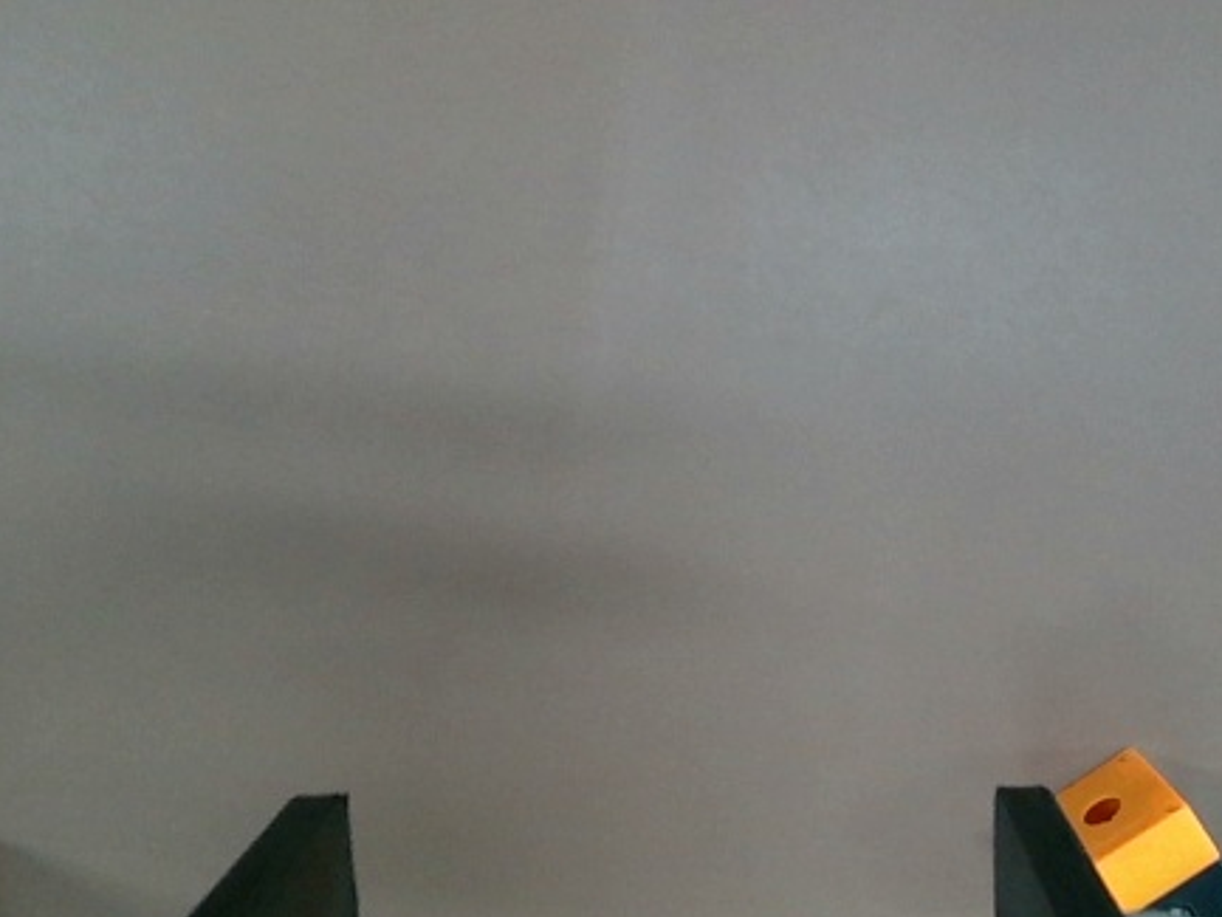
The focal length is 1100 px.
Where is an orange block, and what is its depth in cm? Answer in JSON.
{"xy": [1144, 839], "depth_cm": 53.4}
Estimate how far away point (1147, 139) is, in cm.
57.6
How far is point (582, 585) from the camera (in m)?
0.591
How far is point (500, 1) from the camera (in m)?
0.563
